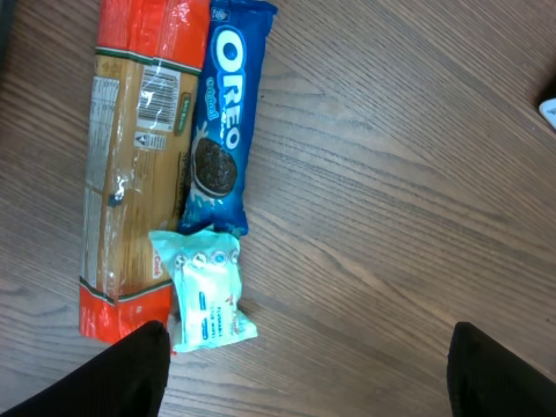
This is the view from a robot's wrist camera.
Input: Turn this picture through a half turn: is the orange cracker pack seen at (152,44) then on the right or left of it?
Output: right
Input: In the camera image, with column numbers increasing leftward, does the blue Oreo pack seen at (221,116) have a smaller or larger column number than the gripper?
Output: larger
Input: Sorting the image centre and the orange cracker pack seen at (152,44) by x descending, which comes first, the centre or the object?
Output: the centre
